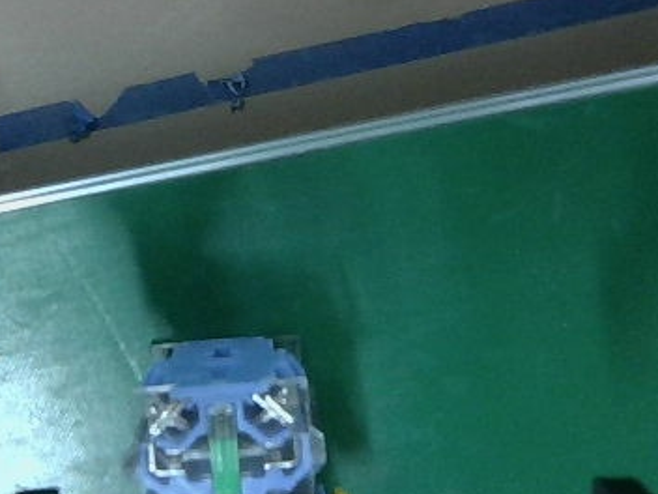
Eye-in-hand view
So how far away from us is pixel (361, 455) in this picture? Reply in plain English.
Roughly 19.2 centimeters from the viewpoint.
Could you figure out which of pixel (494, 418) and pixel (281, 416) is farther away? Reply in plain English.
Pixel (494, 418).
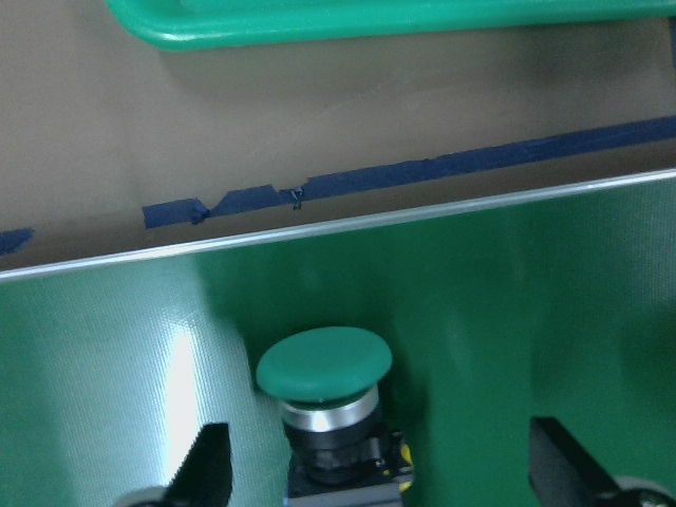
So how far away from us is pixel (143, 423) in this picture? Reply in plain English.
Roughly 16.2 centimeters from the viewpoint.
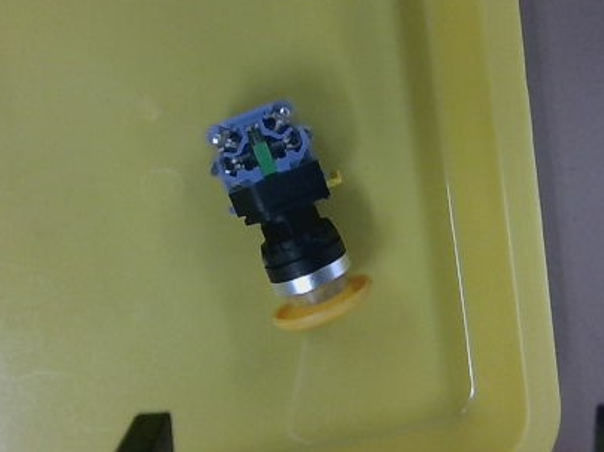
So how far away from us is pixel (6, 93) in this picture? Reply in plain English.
Roughly 24.5 centimeters from the viewpoint.
